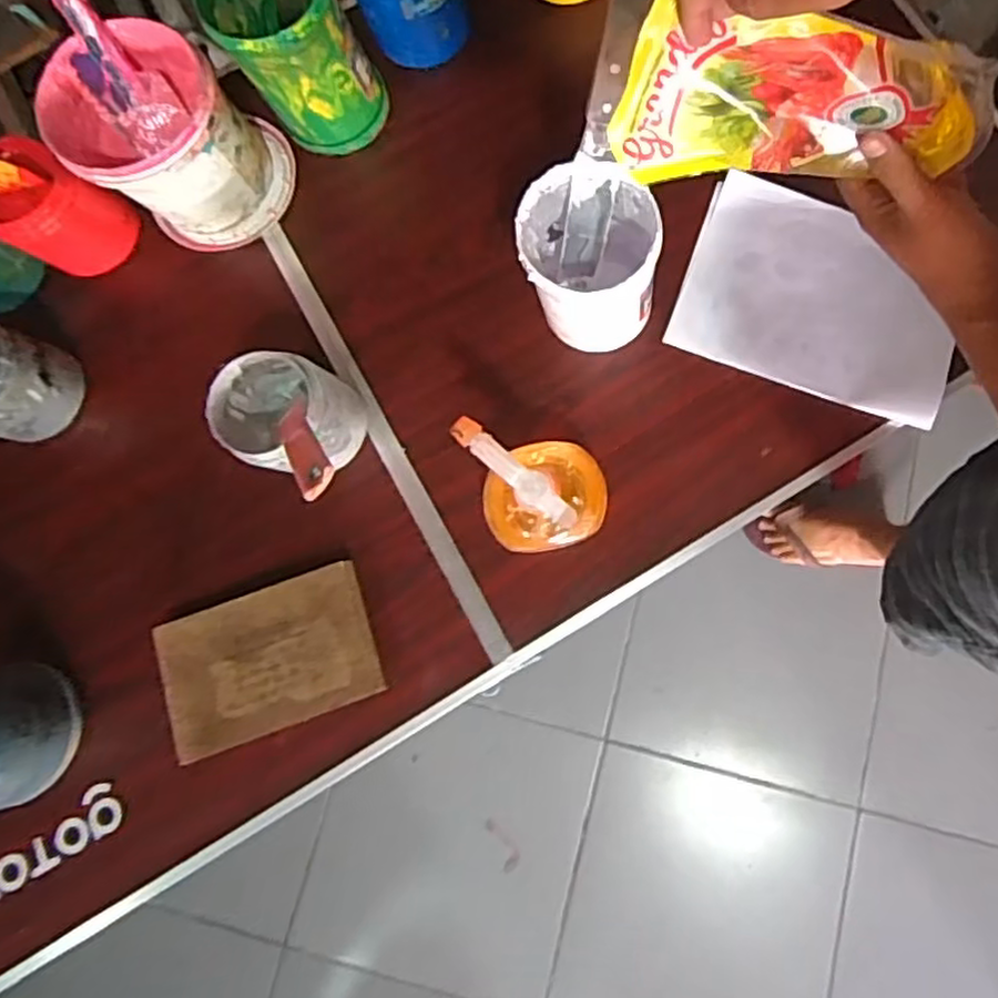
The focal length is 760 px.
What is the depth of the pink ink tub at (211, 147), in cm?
61.6
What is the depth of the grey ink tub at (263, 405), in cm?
58.2
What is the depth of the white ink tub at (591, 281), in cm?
57.1
